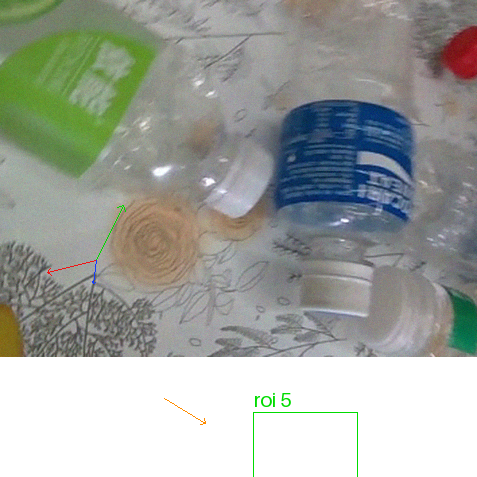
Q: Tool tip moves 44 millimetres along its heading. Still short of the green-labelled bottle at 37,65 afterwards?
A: yes
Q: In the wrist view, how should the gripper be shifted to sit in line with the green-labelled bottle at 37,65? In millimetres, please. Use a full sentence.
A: The in-plane displacement between the gripper axis and the green-labelled bottle at 37,65 amounts to 76 millimetres left and 19 millimetres up.
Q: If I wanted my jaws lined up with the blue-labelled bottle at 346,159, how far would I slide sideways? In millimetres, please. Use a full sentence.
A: The left/right displacement of the blue-labelled bottle at 346,159 relative to the tool tip is 30 millimetres right.
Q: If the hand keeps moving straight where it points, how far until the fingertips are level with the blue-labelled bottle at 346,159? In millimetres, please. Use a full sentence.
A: Measured along the approach axis, the fingertips are short of the blue-labelled bottle at 346,159 by 123 millimetres.
